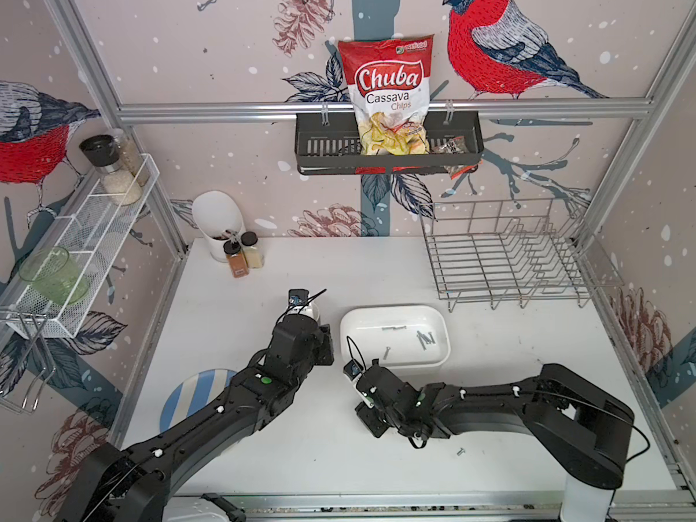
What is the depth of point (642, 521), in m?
0.789
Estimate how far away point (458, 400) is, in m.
0.620
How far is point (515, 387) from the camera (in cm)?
53.7
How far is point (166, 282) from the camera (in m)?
1.217
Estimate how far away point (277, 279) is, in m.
1.159
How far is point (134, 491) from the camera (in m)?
0.416
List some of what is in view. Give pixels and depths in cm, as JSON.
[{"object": "white utensil holder", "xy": [217, 213], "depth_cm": 113.9}, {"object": "yellow spice bottle", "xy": [249, 238], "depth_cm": 112.5}, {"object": "metal dish rack", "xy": [524, 252], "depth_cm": 112.6}, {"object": "orange spice bottle", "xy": [238, 260], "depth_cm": 112.3}]
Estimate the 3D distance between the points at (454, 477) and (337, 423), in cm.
26.3
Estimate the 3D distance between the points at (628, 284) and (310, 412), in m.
0.844
